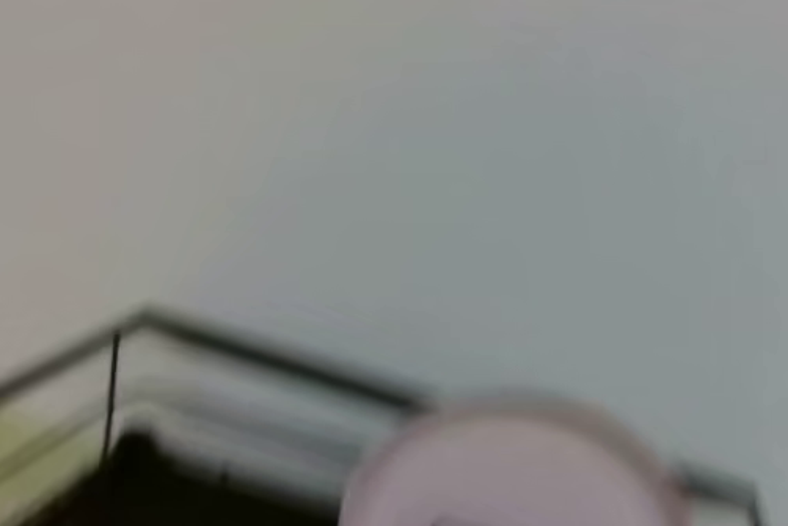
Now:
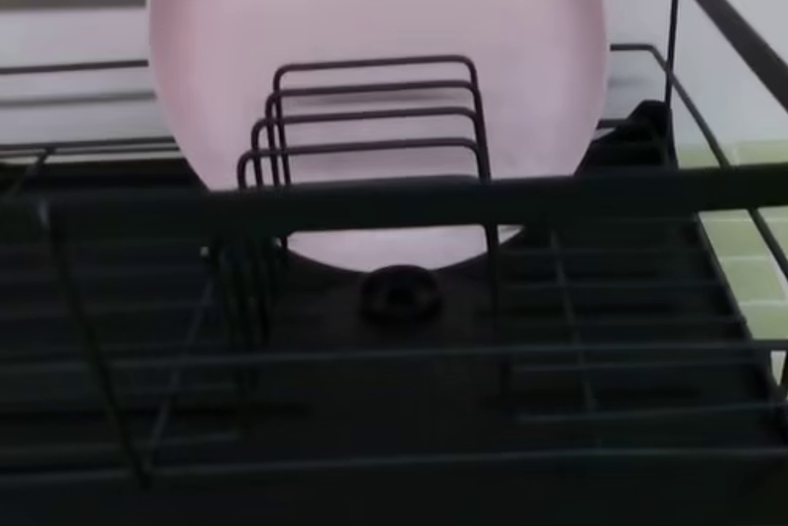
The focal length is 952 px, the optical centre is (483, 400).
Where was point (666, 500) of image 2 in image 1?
out of view
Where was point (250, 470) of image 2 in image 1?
out of view
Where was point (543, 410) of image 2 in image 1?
out of view
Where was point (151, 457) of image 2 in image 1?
out of view
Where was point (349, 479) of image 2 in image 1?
out of view
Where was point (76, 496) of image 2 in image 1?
out of view
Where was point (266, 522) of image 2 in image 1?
out of view
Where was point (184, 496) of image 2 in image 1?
out of view
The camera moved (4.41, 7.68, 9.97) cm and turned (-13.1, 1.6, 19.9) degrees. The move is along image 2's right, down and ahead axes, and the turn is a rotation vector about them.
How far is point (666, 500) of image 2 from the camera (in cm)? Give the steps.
Match in image 1: out of view, so can't triangulate
Estimated depth ~ 31.7 cm
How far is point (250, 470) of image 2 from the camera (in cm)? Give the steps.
Match in image 1: out of view, so can't triangulate
Estimated depth ~ 30.6 cm
